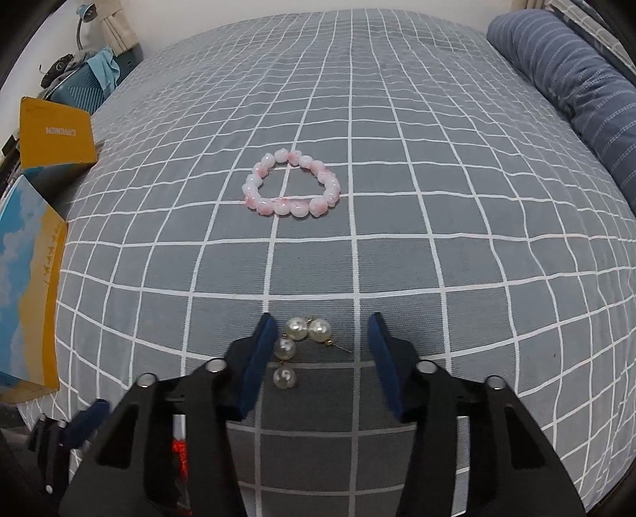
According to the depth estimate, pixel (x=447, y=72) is 33 cm from the camera.
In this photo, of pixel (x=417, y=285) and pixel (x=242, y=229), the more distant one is pixel (x=242, y=229).
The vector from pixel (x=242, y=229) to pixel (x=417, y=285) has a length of 11 cm.
